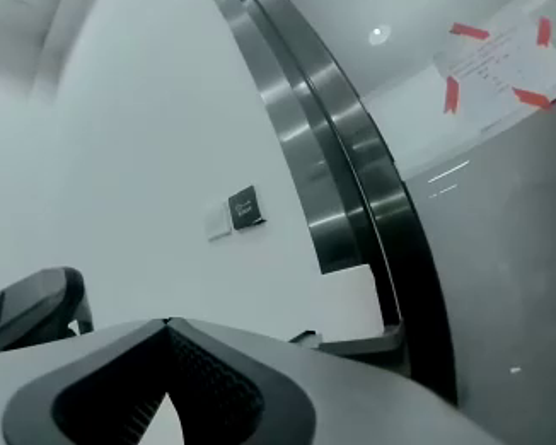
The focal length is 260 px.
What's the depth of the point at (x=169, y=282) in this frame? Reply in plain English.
Estimated at 0.825 m.
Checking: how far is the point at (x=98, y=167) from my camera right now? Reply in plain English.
Its depth is about 1.273 m.
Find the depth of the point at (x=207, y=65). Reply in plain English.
Somewhere near 0.824 m.
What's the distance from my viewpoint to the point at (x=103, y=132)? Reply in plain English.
I'd say 1.282 m.
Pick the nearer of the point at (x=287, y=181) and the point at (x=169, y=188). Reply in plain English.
It looks like the point at (x=287, y=181) is nearer.
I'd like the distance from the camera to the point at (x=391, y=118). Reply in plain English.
0.679 m.
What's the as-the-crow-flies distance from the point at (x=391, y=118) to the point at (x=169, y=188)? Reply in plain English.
The distance is about 0.738 m.
